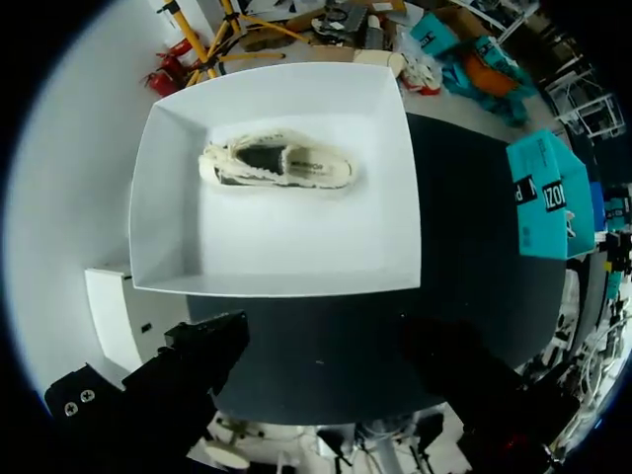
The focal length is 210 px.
camera range to point column 234, row 246: 34.0 centimetres
depth of point column 296, row 334: 34.7 centimetres
more distant of point column 333, row 368 / point column 210, row 161: point column 333, row 368
distance between point column 333, row 368 and point column 324, row 246: 23.7 centimetres
point column 324, row 246 range from camera: 34.2 centimetres
